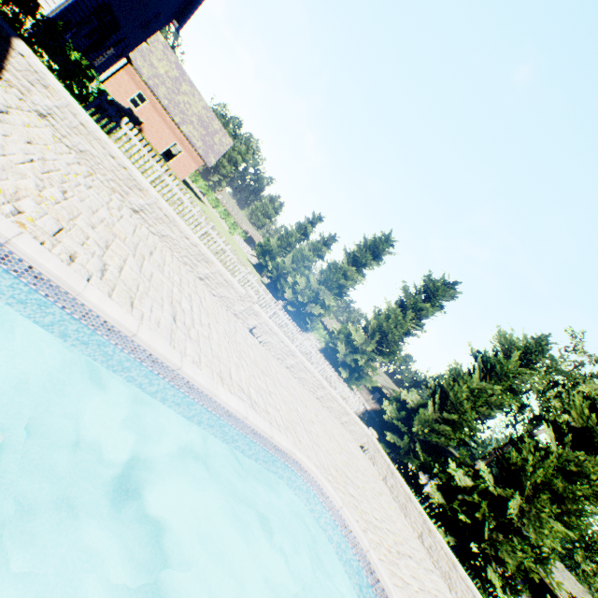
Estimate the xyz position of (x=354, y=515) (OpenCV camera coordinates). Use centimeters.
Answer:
(132, 513, 710)

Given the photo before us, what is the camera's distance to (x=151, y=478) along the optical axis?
5363 millimetres

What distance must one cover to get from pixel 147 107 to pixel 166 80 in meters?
3.93

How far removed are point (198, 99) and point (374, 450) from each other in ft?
127

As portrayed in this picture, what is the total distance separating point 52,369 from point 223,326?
4416 mm

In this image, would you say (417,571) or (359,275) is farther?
(359,275)

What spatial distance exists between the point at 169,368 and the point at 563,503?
16.7 meters

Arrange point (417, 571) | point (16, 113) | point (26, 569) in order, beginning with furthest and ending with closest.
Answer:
point (417, 571)
point (16, 113)
point (26, 569)

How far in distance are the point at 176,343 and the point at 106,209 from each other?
11.9ft

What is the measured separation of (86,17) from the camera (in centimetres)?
1306

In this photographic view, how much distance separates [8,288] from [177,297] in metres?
3.23

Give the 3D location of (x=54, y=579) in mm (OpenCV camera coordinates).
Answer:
(-3064, 3521, 3750)

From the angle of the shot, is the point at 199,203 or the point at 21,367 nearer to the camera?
the point at 21,367

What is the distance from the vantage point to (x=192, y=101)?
1298 inches

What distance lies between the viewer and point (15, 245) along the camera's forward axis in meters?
3.21

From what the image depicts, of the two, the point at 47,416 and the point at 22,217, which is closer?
the point at 22,217

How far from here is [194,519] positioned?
6.24m

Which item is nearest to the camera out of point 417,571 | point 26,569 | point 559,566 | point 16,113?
point 26,569

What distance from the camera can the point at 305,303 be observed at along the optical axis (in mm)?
29422

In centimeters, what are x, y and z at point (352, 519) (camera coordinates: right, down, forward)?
(119, 489, 662)

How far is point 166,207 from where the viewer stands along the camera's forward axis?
802cm

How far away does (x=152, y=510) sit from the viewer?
5602 mm

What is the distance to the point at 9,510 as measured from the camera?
3.82m
